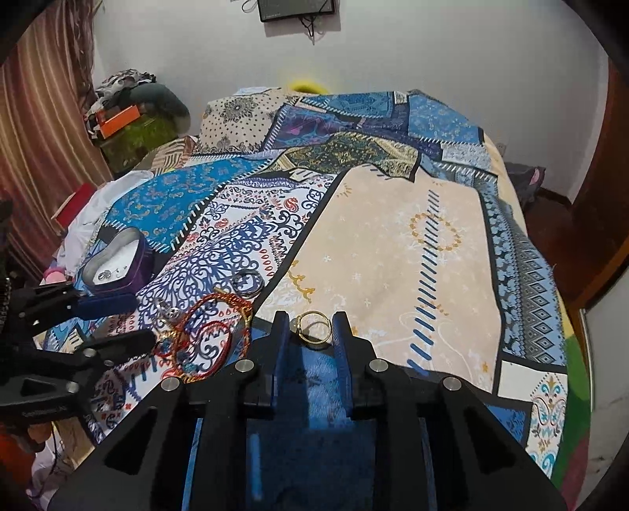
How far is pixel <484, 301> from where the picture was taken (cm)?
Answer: 14.7cm, roughly.
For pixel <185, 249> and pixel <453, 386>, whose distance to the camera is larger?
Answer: Pixel <185, 249> is further away.
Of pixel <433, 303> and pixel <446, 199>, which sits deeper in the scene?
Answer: Looks like pixel <446, 199>.
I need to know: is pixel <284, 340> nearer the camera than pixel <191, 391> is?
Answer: No
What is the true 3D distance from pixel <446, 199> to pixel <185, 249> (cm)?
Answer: Looks like 30.8cm.
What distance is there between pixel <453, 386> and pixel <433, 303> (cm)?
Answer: Looks like 9.5cm.
